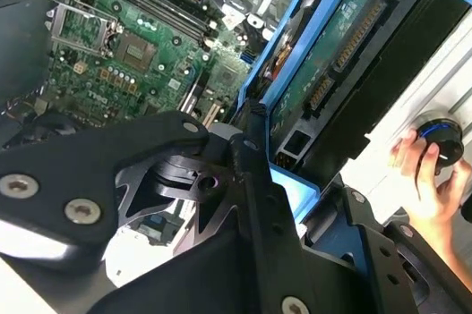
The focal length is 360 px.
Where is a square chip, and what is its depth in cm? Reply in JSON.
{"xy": [134, 52], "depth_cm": 42.9}
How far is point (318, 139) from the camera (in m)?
0.123
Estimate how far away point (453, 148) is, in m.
0.445
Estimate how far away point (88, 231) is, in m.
0.064
